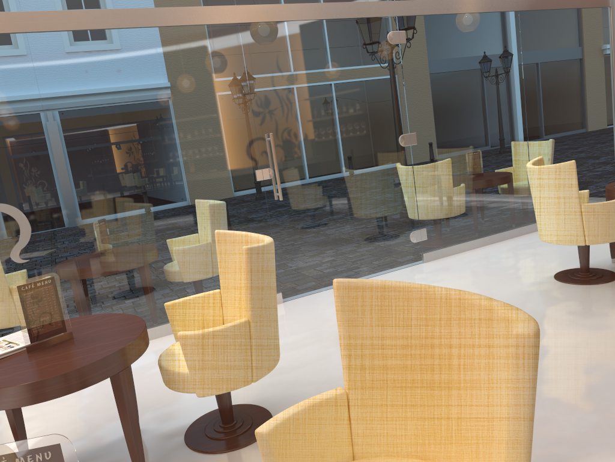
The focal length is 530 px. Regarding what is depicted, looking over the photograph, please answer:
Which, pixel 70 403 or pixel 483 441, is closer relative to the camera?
pixel 483 441

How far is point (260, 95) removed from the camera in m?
4.69

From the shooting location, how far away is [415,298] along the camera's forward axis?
5.15ft

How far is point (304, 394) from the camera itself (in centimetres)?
312

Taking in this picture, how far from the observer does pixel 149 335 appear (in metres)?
4.45

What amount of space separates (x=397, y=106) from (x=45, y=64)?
3.15 m

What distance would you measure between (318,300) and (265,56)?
87.6 inches

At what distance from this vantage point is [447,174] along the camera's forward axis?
18.6 feet

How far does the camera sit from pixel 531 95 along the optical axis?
240 inches

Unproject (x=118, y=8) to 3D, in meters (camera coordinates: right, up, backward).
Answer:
(-1.46, 1.71, -4.12)

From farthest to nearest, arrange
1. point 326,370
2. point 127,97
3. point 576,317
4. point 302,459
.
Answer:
point 127,97, point 576,317, point 326,370, point 302,459

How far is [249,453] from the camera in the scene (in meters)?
2.60

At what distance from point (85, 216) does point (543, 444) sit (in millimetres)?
3477

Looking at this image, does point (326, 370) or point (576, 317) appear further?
point (576, 317)

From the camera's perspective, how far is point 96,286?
4240 millimetres

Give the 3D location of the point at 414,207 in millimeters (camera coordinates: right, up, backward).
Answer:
(1104, 239, -5515)

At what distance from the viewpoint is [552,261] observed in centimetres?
501

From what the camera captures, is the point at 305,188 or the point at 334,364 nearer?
the point at 334,364

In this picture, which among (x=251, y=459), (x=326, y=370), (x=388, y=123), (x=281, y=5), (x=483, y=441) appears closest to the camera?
(x=483, y=441)

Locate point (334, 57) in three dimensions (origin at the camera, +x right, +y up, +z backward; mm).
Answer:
(255, 1615, -4965)

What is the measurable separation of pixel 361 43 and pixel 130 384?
3881mm

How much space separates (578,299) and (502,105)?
2707 mm

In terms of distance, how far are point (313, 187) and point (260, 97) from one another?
949 mm
